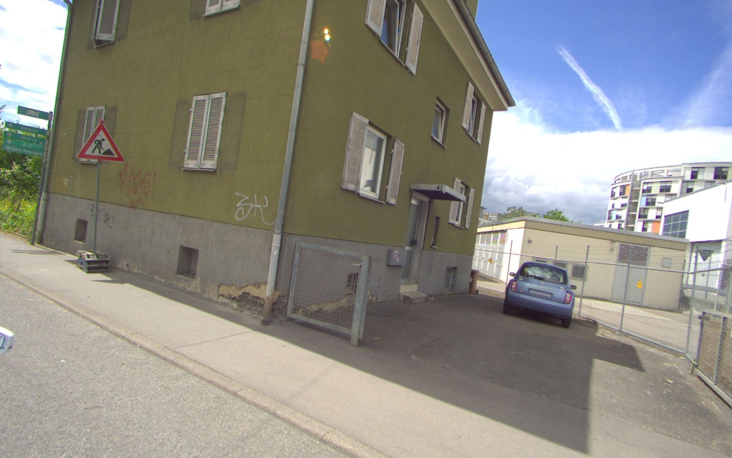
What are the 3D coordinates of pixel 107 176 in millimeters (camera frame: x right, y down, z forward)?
(-5922, -1380, 8574)

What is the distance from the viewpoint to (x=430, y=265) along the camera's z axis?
33.7 feet

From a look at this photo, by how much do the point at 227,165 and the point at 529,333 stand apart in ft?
22.1

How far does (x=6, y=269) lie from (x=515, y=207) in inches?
2425

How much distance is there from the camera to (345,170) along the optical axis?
6.45 m

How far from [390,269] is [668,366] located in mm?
5597

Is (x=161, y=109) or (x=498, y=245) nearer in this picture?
(x=161, y=109)

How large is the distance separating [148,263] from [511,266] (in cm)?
2158

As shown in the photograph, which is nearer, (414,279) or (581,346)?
(581,346)

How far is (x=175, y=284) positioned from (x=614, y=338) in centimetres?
1048

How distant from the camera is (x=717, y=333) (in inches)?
233

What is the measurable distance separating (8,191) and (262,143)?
49.7 feet

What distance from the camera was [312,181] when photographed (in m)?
5.80

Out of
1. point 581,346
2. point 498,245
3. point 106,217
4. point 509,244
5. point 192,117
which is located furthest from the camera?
point 498,245

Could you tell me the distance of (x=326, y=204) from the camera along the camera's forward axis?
6177 millimetres

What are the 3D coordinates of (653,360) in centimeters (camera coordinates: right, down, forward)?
(572, 233, 753)

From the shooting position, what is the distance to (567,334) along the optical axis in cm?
856

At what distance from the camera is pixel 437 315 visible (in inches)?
323

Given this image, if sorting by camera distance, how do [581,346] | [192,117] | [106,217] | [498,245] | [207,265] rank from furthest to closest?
[498,245] → [106,217] → [581,346] → [192,117] → [207,265]

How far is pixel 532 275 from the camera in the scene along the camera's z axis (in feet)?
32.9

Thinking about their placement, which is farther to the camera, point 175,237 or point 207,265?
point 175,237

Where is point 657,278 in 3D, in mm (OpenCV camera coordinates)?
(16970, 2234, 22024)

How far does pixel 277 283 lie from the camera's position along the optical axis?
558 centimetres
